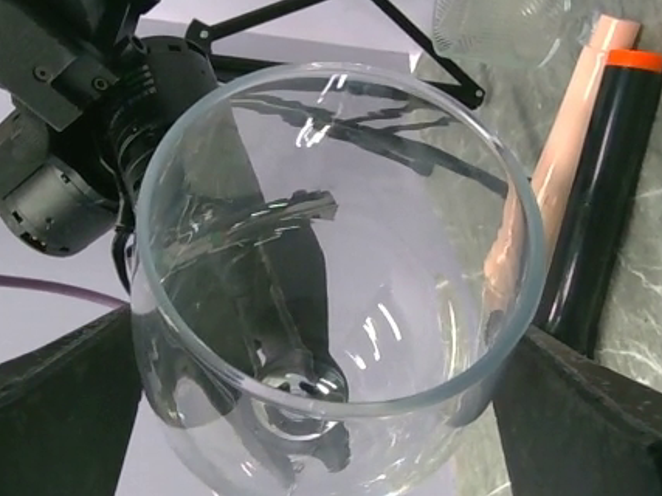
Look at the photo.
How far into the scene is the spot at pixel 355,58, counting from the camera? No need to be exact. Spell it out. Answer: Eighty-five centimetres
how far away is the spot at pixel 140,475 from the camera in this shot
No need to be exact. Spell it out. Answer: Fifty-nine centimetres
What's the distance to the spot at pixel 104,31 from the camera position? No need to be exact. Spell it out. Answer: Twenty-five centimetres
In this picture, how far from the camera is the spot at pixel 577,174? No need to be exact. Spell it out. Answer: Thirty-nine centimetres
